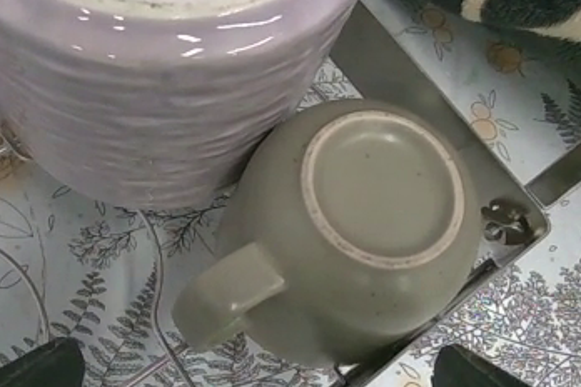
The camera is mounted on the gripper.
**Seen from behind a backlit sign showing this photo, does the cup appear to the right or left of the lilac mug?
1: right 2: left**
2

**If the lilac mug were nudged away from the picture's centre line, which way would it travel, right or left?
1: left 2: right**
1

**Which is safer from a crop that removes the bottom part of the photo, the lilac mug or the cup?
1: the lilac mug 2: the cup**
1

